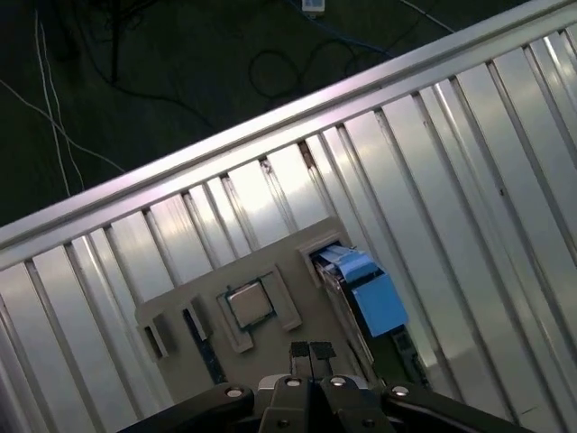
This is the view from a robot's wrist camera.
What depth does the camera see the blue rail at (x=370, y=293) at? Roughly is fine. Answer: Approx. 18 centimetres
What distance separates the small square silver chip at (x=251, y=306) from the blue rail at (x=370, y=293)? Roughly is fine. Answer: Approx. 16 centimetres
Let me know the depth of the spot at pixel (x=563, y=256). Roughly is fine. Answer: Approx. 34 centimetres
What distance separates the small square silver chip at (x=251, y=306) from the camera? Roughly is fine. Answer: Approx. 32 centimetres
hey which is further back, the spot at pixel (x=26, y=80) or the spot at pixel (x=524, y=409) Answer: The spot at pixel (x=26, y=80)
How far does the camera sit from the spot at pixel (x=327, y=70)? Roughly is fine. Answer: Approx. 119 centimetres
At what distance from the camera does the spot at pixel (x=407, y=115) appear? Roughly is fine. Answer: Approx. 34 centimetres
Who's farther from the camera here, the spot at pixel (x=164, y=152) or the spot at pixel (x=467, y=342)? Answer: The spot at pixel (x=164, y=152)
